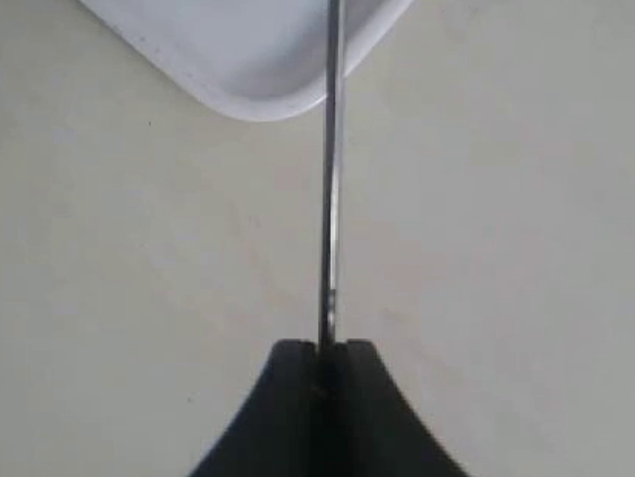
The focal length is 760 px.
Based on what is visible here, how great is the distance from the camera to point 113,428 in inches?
9.55

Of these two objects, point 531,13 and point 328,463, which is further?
point 531,13

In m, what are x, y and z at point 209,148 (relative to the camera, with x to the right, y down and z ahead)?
(-0.035, -0.029, 0.242)

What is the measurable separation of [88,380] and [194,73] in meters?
0.102

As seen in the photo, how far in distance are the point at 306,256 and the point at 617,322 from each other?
0.101 meters

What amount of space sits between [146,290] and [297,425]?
160mm

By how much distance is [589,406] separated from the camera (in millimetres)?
245

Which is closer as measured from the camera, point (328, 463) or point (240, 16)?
point (328, 463)

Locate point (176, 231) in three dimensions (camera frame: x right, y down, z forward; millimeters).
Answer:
(-45, -2, 242)

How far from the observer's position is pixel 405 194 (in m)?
0.243

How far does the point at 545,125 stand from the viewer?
0.243 meters

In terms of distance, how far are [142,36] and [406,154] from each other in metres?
0.092

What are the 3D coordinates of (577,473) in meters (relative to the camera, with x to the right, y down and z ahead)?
(0.082, 0.073, 0.245)

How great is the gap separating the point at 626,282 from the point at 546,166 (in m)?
0.045

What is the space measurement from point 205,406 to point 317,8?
0.131 meters

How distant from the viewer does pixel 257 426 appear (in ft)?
0.297

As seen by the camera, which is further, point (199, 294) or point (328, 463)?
point (199, 294)

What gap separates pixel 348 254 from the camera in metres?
0.243

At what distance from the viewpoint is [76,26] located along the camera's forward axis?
0.240m

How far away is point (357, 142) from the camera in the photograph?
242 mm

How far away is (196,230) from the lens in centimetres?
24.2
